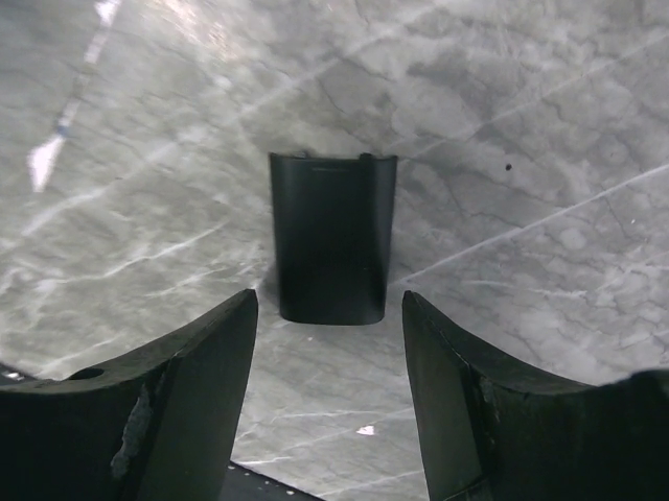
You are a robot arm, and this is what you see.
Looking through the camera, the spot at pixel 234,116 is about 12 centimetres away.
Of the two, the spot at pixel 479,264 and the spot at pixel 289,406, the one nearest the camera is the spot at pixel 479,264.
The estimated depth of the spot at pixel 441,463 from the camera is 9 centimetres.
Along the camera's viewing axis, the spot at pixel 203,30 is 11 centimetres out.
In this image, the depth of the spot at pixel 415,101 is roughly 12 centimetres.
